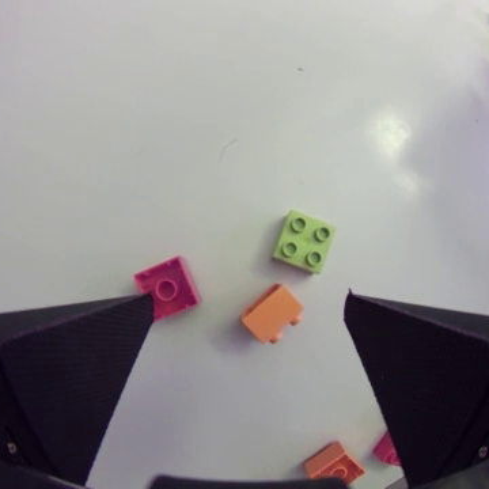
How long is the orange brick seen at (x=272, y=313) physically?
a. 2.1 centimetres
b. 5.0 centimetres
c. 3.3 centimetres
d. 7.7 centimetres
c. 3.3 centimetres
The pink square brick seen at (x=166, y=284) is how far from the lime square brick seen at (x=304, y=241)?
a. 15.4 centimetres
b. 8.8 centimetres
b. 8.8 centimetres
